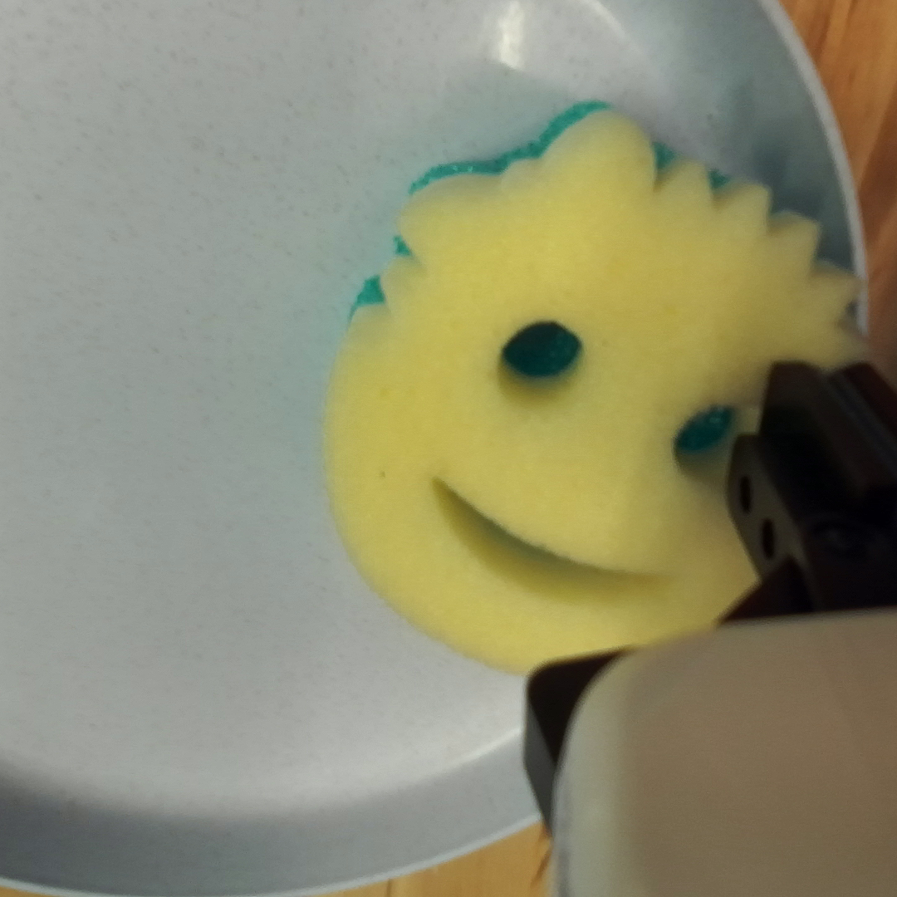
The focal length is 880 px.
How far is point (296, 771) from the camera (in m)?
0.239
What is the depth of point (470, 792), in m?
0.241
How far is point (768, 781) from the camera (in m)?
0.066
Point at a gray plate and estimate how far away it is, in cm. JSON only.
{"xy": [41, 649], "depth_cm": 20.5}
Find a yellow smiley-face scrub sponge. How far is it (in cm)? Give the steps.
Position in the image: (595, 297)
Endpoints: (453, 647), (693, 162)
Apparent span = sqrt((693 - 453)**2 + (647 - 162)**2) = 541 px
True span ~ 9.7 cm
Depth = focal length * true span / apparent span = 880 * 9.7 / 541 = 15.8 cm
